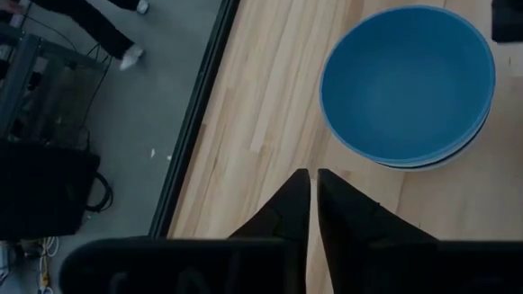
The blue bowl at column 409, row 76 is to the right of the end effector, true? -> Yes
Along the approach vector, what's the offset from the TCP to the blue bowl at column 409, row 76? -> Around 18.1 centimetres to go.
